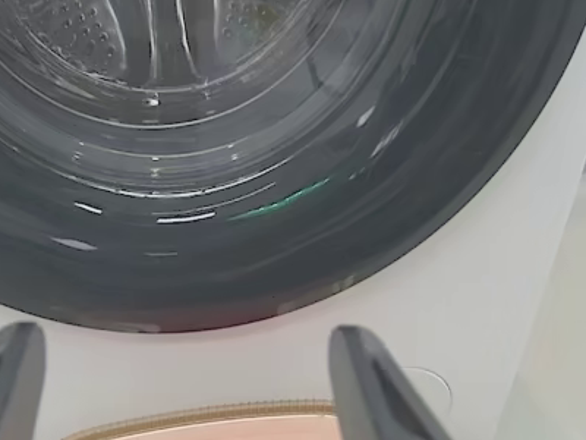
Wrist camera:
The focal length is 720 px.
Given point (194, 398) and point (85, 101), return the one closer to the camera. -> Point (85, 101).
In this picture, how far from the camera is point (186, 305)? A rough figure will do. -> 18 inches.
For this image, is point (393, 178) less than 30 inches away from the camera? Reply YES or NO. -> YES.
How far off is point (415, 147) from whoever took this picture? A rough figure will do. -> 17 inches.
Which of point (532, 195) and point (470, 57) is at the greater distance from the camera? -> Point (532, 195).
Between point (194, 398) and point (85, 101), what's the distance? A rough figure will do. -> 10 inches.
